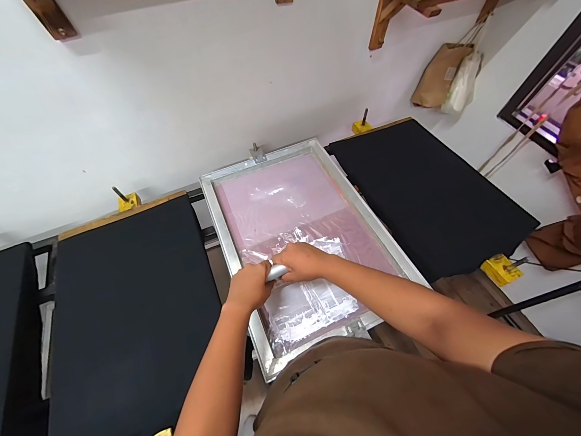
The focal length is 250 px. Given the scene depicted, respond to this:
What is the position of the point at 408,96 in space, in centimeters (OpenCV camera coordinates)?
(57.9, -59.2, 119.8)

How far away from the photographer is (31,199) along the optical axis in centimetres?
87.7

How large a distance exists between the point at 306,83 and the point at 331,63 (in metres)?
0.119

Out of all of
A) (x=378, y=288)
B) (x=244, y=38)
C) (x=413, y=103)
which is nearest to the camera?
(x=378, y=288)

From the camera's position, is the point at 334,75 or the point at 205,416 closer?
the point at 205,416

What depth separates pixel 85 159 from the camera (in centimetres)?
84.4

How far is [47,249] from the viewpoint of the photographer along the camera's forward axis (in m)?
0.805

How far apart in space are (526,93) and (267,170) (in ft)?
3.686

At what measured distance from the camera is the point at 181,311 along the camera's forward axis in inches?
25.21

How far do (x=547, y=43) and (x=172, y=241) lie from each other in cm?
145.8

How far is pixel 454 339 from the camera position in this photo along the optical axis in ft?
1.082

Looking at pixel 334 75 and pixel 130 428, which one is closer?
pixel 130 428

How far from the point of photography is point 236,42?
854 millimetres

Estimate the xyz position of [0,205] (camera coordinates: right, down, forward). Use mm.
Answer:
(-1002, -41, 848)

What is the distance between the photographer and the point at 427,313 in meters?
0.364

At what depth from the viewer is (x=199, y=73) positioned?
882 millimetres

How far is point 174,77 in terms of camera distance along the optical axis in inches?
33.78

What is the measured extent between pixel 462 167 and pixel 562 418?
893 millimetres

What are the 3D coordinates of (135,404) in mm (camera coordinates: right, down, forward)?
(-333, 400, 525)

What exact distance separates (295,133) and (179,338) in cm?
92.1

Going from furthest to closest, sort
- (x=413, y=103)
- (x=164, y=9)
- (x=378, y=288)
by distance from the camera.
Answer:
(x=413, y=103), (x=164, y=9), (x=378, y=288)

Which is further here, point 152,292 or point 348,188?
point 348,188

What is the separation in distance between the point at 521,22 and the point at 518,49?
8.9 centimetres
